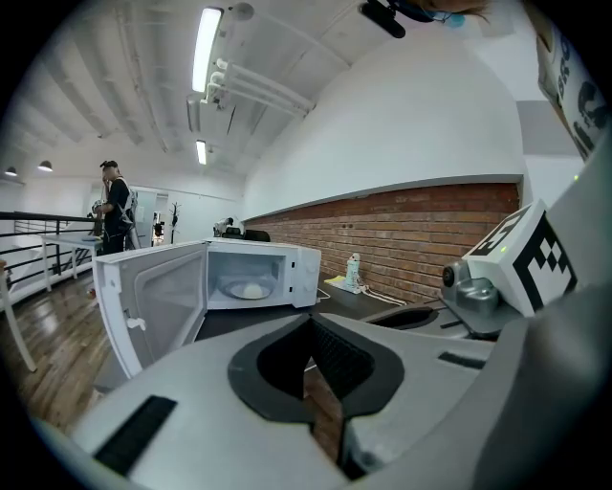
the spot at pixel (301, 122) distance from lens	1.8 m
camera-to-spot at pixel (291, 138) distance	2.0 m
which farther the spot at pixel (410, 202) vs the spot at pixel (191, 196)	the spot at pixel (191, 196)
the spot at pixel (315, 202) depth (from camera)	1.4 m
the spot at pixel (273, 268) → the spot at pixel (301, 122) length	2.1 m
the spot at pixel (269, 263) distance from lens	0.8 m
